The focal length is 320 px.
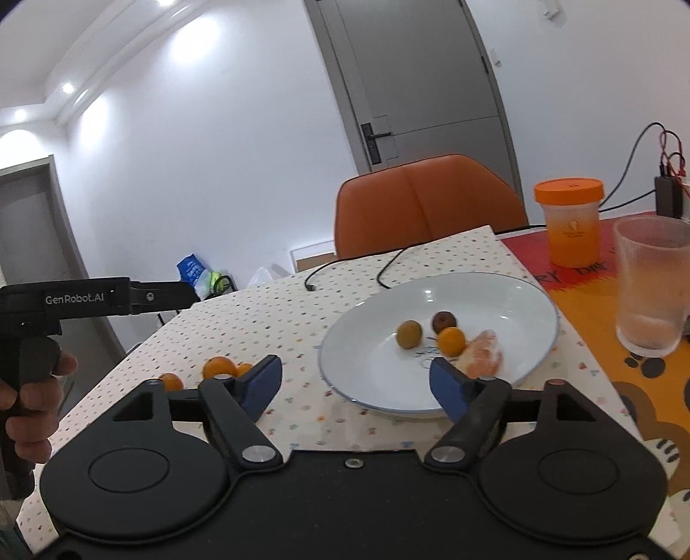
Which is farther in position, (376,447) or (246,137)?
(246,137)

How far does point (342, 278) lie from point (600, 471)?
532mm

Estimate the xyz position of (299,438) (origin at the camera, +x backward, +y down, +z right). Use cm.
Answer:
(-23.8, 12.4, -4.4)

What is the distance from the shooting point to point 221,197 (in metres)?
1.901

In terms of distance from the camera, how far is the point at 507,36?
1.018 meters

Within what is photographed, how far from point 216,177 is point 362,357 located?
6.394 ft

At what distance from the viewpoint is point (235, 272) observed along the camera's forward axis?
208.4cm

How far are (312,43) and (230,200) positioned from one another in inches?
43.56

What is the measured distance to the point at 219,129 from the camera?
5.672 feet

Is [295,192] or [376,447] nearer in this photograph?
[376,447]

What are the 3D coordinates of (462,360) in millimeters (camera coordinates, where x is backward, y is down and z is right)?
(-243, 60, 86)

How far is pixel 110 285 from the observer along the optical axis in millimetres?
142

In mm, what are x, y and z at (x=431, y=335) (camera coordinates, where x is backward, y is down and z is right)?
(-314, 50, 76)

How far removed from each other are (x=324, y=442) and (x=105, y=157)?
9.270 ft

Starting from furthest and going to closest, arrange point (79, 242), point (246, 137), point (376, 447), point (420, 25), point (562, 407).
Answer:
point (79, 242) → point (246, 137) → point (420, 25) → point (376, 447) → point (562, 407)

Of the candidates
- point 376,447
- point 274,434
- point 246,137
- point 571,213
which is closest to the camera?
point 376,447

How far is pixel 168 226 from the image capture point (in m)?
2.029

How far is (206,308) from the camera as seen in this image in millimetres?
649

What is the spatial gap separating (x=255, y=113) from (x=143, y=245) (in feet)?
4.433

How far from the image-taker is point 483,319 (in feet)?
0.992

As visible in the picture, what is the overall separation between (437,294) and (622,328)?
20.4 cm

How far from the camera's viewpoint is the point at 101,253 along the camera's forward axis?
221.1cm

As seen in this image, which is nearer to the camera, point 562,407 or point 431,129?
point 562,407
